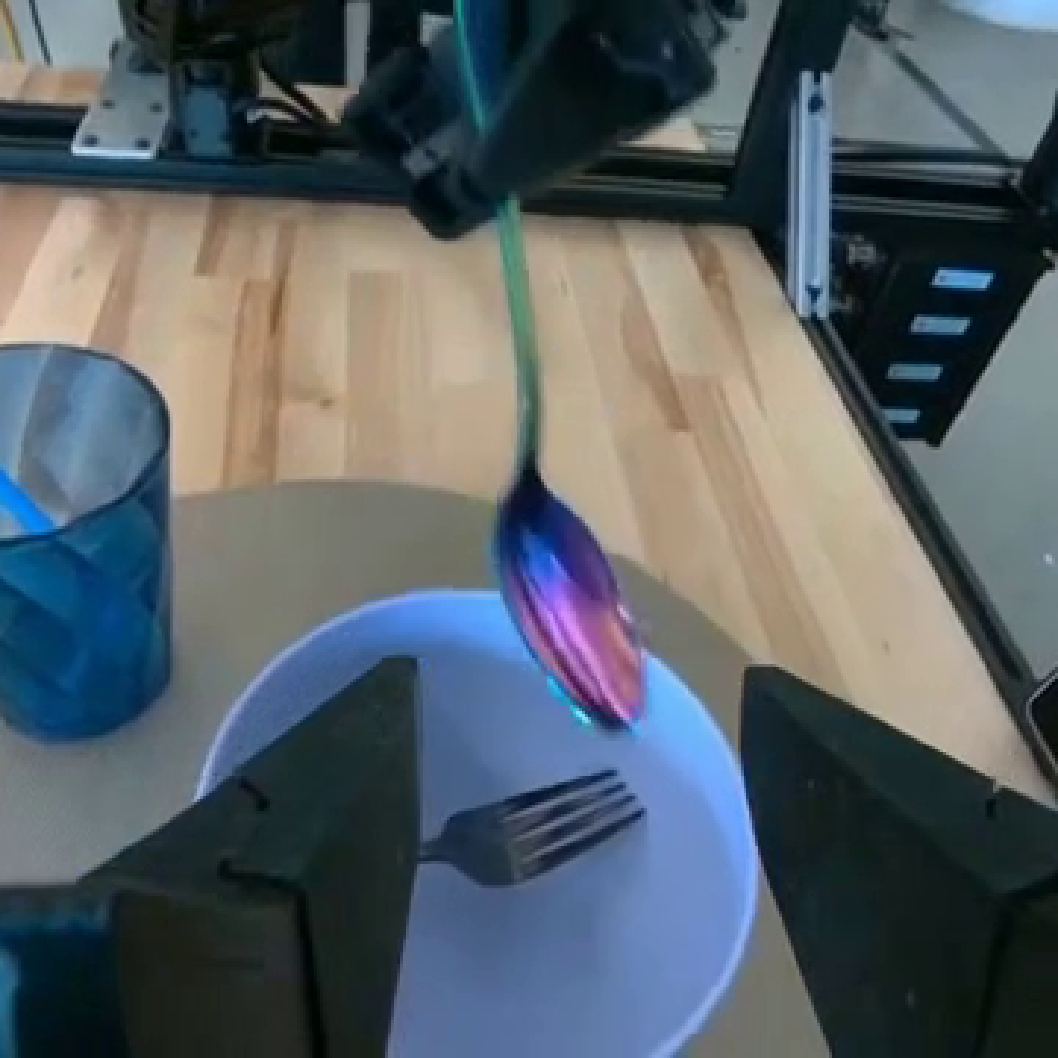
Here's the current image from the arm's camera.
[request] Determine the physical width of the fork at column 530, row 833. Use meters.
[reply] Around 0.024 m, I'd say.
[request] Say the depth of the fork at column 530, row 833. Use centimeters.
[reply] Looks like 28.9 cm.
